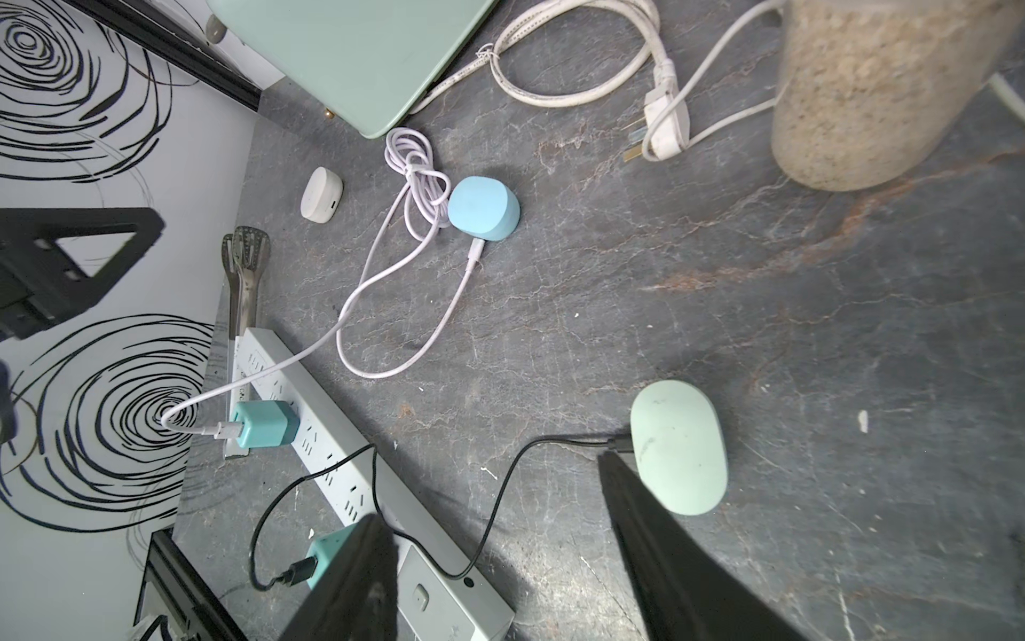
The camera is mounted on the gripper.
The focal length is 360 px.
More than 2 cm wide: is that true of the pale green earbud case?
A) No
B) Yes

B) Yes

farther from camera: the power strip or the pale green earbud case?
A) the pale green earbud case
B) the power strip

B) the power strip

Not the pixel distance, the real one: how far is the pale green earbud case at (679, 447) from the power strip at (324, 436)?
A) 19.7 cm
B) 29.0 cm
C) 13.4 cm

B) 29.0 cm

